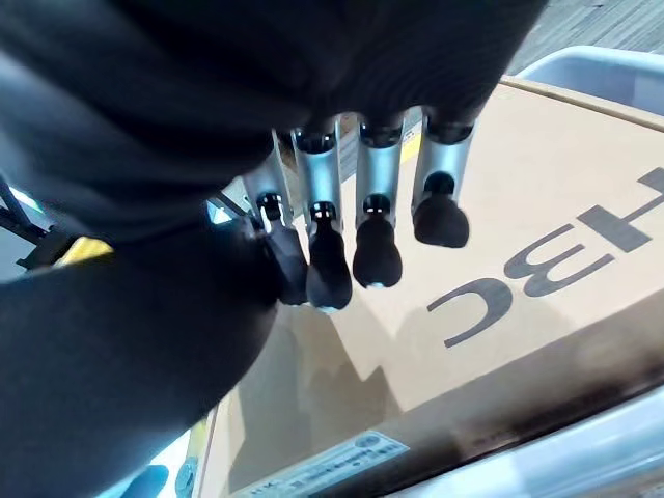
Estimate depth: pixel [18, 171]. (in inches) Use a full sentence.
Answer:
In this image, the depth of pixel [18, 171] is roughly 2.4 inches.
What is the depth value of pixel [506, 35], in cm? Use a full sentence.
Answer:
The range from the camera to pixel [506, 35] is 6.6 centimeters.
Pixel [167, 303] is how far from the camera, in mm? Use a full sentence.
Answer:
Looking through the camera, pixel [167, 303] is about 89 millimeters away.
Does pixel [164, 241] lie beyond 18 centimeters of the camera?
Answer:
no
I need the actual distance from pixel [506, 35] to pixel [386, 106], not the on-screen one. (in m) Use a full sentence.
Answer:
The actual distance between pixel [506, 35] and pixel [386, 106] is close to 0.027 meters.
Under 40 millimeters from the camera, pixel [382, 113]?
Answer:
no
